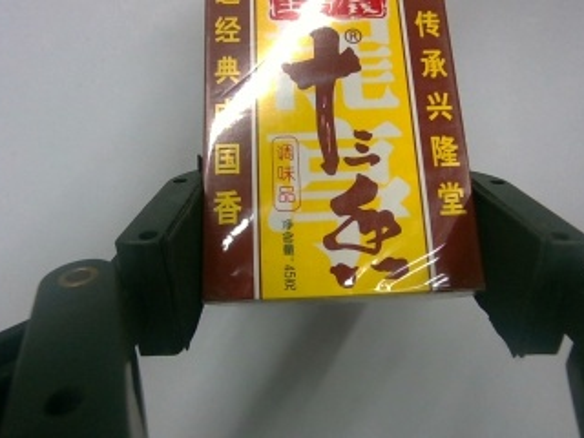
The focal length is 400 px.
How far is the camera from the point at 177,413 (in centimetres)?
12.1

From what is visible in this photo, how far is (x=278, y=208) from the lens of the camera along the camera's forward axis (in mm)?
78

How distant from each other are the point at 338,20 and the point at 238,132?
1.35 inches

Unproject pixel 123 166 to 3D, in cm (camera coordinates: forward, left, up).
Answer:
(14.2, 6.0, 1.8)

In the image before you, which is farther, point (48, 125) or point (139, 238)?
point (48, 125)

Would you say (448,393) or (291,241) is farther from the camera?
(448,393)

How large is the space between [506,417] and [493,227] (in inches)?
3.37

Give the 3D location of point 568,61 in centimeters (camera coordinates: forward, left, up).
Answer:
(16.9, -12.3, 7.0)

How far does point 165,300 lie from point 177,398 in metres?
0.07

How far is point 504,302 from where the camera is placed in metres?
0.07

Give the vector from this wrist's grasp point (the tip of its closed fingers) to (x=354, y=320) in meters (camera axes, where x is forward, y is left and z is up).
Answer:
(0.025, -0.012, -0.038)

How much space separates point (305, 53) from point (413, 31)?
2.5 cm

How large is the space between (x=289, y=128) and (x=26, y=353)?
0.06 metres

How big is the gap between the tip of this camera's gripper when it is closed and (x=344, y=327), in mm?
48

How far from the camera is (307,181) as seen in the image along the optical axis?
79 millimetres

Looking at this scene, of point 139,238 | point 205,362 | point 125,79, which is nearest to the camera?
point 139,238

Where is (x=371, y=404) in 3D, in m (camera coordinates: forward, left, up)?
(0.125, -0.025, -0.059)

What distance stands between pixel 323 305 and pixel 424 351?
0.121 ft

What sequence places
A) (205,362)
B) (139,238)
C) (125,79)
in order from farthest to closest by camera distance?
(125,79)
(205,362)
(139,238)

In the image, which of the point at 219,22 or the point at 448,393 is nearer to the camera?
the point at 219,22

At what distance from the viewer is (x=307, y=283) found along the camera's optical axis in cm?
7.5

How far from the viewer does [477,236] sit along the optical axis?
3.23 inches

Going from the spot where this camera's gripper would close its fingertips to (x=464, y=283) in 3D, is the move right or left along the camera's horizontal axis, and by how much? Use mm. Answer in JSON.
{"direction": "right", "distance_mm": 24}

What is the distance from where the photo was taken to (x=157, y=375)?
0.406 feet

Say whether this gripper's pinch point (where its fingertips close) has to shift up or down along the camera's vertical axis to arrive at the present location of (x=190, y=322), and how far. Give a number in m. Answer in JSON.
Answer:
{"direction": "down", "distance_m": 0.025}

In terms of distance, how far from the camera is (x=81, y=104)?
14.8 cm

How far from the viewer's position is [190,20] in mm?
162
